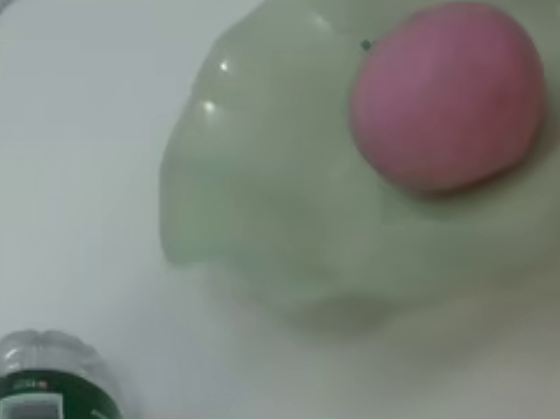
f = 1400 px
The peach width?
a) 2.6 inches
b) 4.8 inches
a) 2.6 inches
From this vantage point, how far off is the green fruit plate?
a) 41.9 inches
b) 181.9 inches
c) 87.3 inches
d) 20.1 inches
d) 20.1 inches
